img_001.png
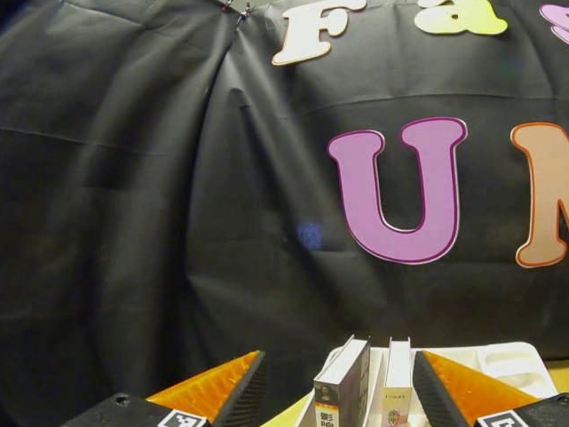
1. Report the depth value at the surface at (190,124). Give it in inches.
The surface at (190,124) sits about 31.0 in away.
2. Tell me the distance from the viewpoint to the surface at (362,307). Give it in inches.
26.5 in.
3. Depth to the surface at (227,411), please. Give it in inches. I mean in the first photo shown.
Roughly 3.3 in.
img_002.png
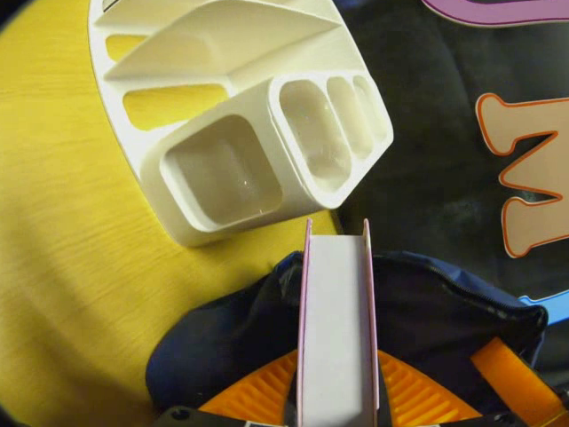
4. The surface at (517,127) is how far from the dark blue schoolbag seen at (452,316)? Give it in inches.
14.7 in
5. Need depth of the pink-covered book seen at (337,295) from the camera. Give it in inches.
Estimated at 4.5 in.
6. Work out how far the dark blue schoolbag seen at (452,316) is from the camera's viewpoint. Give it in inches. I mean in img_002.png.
About 5.8 in from the camera.
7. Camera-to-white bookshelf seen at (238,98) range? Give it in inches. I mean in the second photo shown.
Roughly 5.8 in.
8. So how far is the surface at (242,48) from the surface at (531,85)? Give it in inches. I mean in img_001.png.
I get 36.5 in.
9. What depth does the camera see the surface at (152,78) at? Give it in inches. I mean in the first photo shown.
26.1 in, roughly.
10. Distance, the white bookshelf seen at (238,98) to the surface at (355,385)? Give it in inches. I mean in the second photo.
It's about 6.6 in.
